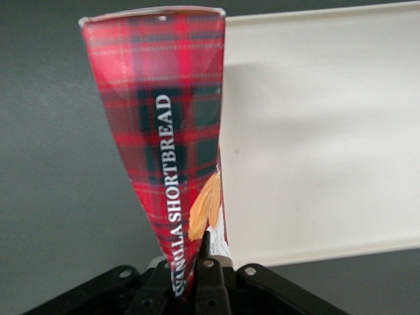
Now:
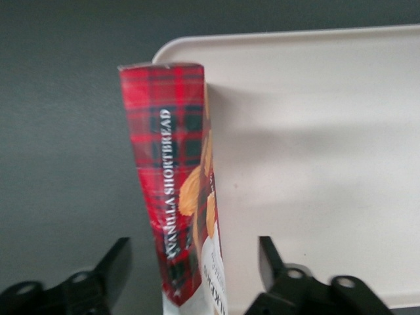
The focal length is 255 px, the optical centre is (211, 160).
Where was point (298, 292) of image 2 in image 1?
on the gripper
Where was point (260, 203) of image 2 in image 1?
[256, 165]
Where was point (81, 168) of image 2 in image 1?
[99, 140]
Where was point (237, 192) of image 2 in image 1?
[236, 156]
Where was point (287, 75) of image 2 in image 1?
[277, 51]
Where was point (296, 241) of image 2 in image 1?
[289, 198]
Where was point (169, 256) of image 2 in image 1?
moved
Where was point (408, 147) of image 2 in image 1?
[384, 112]
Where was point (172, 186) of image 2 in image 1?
moved
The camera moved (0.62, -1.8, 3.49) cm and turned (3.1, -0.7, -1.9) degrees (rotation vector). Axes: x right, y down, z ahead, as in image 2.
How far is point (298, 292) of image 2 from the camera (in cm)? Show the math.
In image 1: it moves with the camera, so can't triangulate
Estimated depth ≈ 9.6 cm
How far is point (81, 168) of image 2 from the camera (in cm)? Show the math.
In image 1: (99, 140)
Lens distortion: small
With the camera's turn undone = (99, 140) rotated by (-3.1, 0.7, 1.9) degrees = (104, 150)
Shift in x = 104 - 81 = 23 px
Pixels from centre = 104 - 211 = -107 px
Depth = (focal length × move right - pixels from centre × move ahead) / shift = (255 × 0.62 - (-107) × 3.49) / 23 = (158.1 - (-373.43)) / 23 = 531.53 / 23 = 23.1 cm
